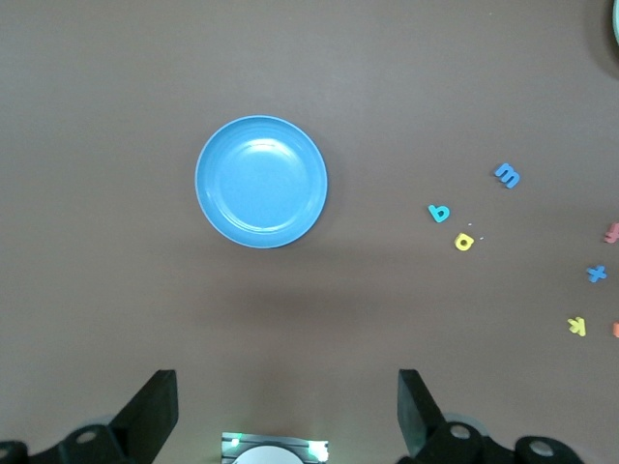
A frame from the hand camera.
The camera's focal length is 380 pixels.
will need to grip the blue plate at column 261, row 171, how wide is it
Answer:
19.6 centimeters
